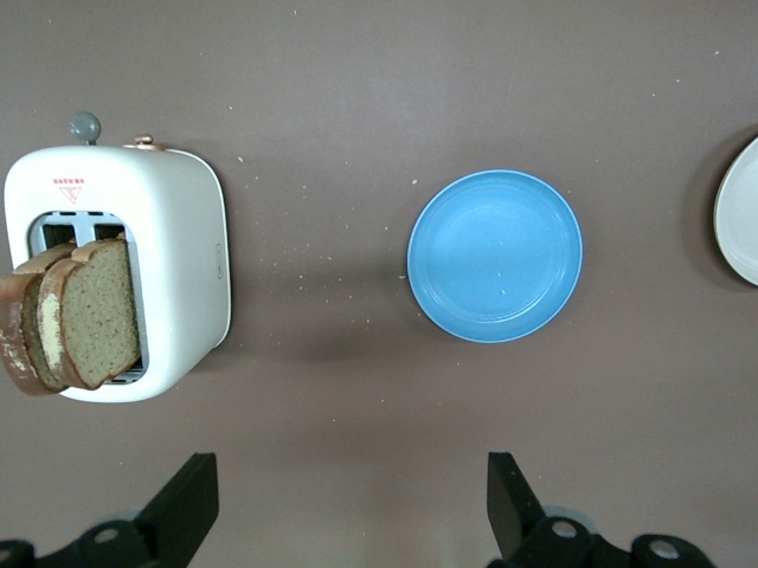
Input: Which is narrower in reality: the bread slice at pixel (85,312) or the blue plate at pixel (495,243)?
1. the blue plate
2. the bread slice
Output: 2
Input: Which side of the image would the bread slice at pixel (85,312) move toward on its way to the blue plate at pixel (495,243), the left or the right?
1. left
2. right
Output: 2
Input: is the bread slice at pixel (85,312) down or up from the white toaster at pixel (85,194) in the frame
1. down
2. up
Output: 1
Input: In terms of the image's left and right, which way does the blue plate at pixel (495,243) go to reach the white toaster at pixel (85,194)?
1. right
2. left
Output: 2
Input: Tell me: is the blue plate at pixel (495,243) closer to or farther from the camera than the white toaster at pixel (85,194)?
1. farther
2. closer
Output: 1
